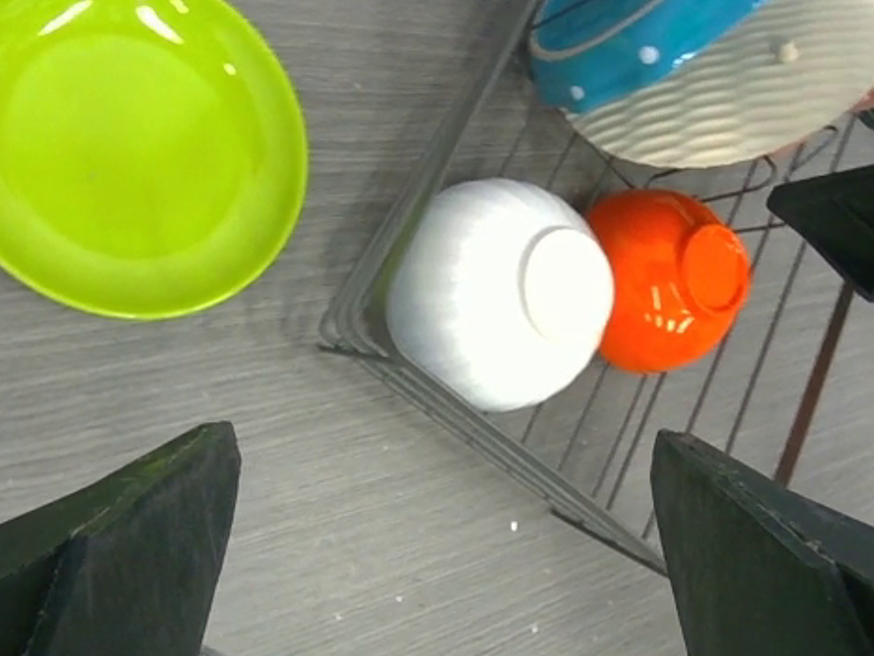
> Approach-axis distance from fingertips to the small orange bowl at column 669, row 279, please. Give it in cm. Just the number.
21.9
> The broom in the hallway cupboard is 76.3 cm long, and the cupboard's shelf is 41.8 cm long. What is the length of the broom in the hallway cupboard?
The broom in the hallway cupboard is 76.3 cm long.
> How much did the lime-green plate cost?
The photo can't tell us what the lime-green plate cost.
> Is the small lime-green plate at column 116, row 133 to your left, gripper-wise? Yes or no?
yes
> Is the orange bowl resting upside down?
Yes, the orange bowl is upside down with its base showing.
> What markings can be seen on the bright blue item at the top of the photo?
White dots
